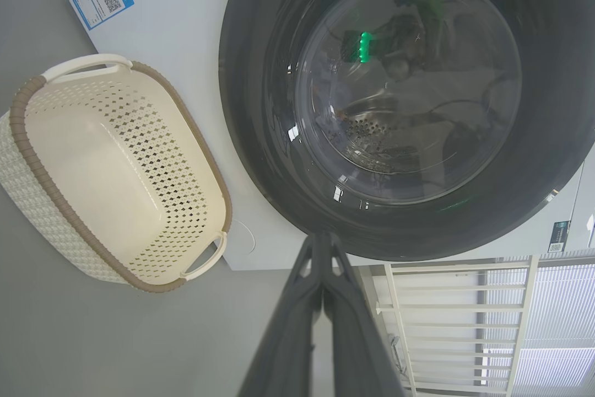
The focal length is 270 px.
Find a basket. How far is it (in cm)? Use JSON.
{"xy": [102, 164], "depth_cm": 40.5}
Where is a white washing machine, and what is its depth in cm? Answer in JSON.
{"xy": [450, 130], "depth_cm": 36.2}
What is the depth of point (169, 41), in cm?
36.2
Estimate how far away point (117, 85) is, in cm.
33.9
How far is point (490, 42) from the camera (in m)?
0.30
